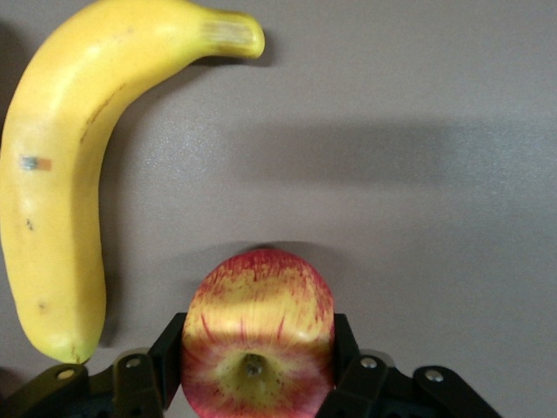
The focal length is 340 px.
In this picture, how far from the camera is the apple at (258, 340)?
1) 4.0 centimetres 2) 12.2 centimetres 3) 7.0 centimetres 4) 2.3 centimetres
2)
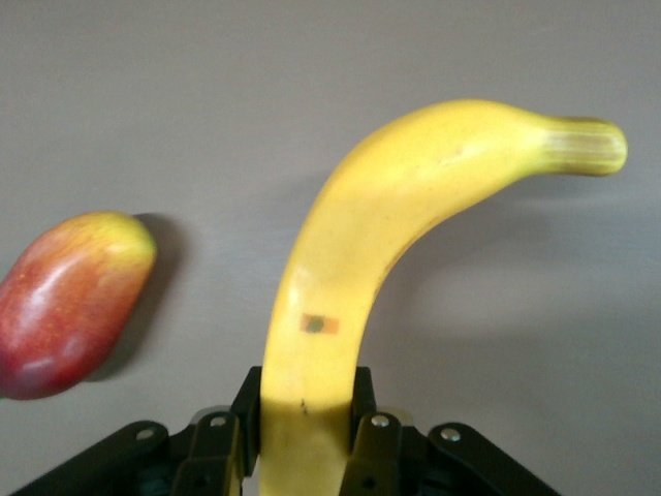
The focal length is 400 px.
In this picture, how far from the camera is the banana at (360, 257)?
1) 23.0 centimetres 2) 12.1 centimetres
2)
